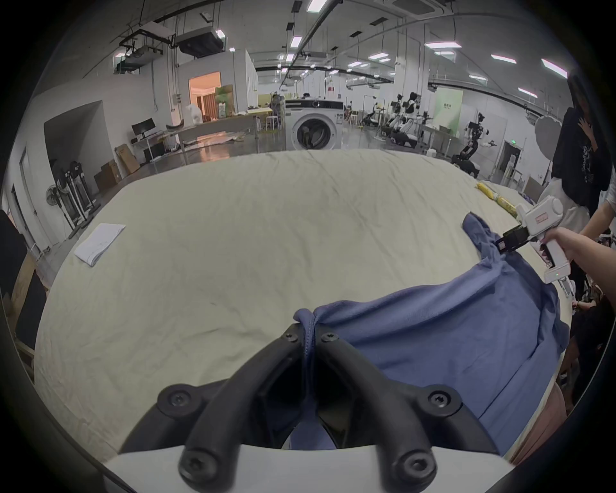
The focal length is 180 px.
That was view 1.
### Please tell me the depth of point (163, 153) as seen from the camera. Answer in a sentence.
The camera sees point (163, 153) at a depth of 372.7 cm.

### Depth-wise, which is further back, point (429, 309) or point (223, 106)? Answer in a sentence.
Depth comparison of point (429, 309) and point (223, 106): the farther is point (223, 106).

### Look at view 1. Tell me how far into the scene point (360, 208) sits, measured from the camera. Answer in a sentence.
The camera sees point (360, 208) at a depth of 38.5 cm.

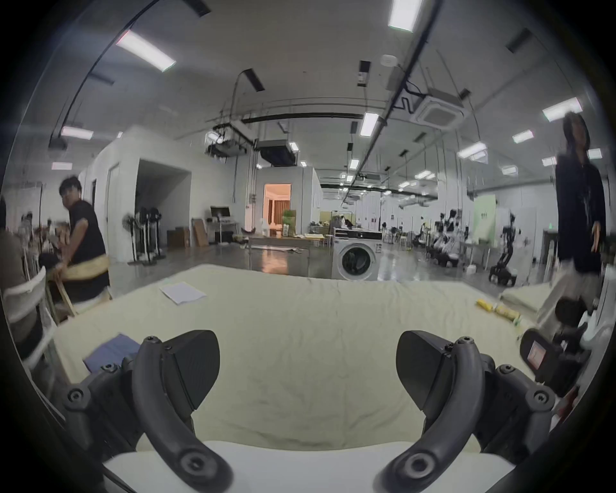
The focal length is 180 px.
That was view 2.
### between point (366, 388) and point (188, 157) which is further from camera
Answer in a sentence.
Checking point (366, 388) against point (188, 157), the farther from the camera turns out to be point (188, 157).

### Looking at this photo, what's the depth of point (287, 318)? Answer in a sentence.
Point (287, 318) is at a depth of 63.3 cm.

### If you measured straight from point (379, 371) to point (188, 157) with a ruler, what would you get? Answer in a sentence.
Measured point to point, point (379, 371) and point (188, 157) are 608.7 cm apart.

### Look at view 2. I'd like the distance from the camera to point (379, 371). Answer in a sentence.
The camera is separated from point (379, 371) by 37.2 cm.

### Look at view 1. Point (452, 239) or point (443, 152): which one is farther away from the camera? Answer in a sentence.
Of point (452, 239) and point (443, 152), the more distant from the viewpoint is point (443, 152).

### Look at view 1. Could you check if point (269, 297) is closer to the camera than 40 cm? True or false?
True.

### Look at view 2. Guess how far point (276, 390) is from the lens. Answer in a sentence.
The range from the camera to point (276, 390) is 31.1 cm.

